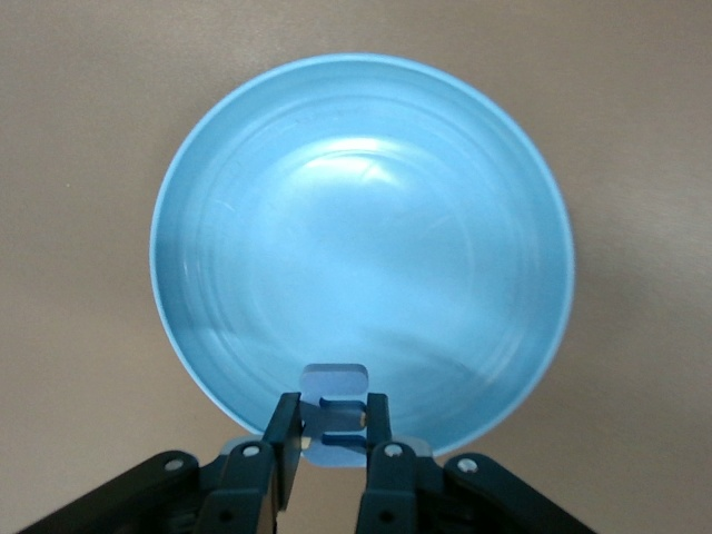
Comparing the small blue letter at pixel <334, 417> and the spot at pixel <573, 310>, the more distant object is the spot at pixel <573, 310>.
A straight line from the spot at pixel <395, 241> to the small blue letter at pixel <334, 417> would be 10 centimeters long.
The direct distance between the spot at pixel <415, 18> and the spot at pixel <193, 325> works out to 19 centimeters.
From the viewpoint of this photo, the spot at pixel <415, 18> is 20 centimeters away.
